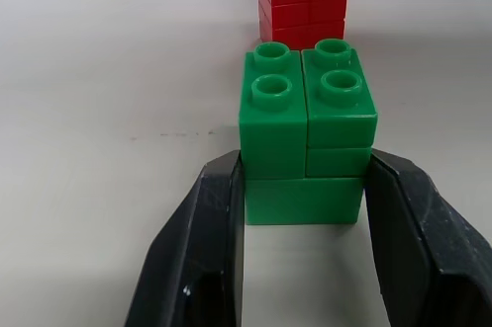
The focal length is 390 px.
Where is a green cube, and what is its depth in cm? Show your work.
Position in the image: (272, 117)
Edge pixels: (240, 110), (305, 110)
Size in the image = 305 - 240 = 65 px
Actual size ≈ 1.5 cm
Distance = focal length · actual size / size in the image = 390 · 1.5 / 65 = 9.0 cm
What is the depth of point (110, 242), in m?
0.101
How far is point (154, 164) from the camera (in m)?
0.122
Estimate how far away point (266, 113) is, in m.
0.092
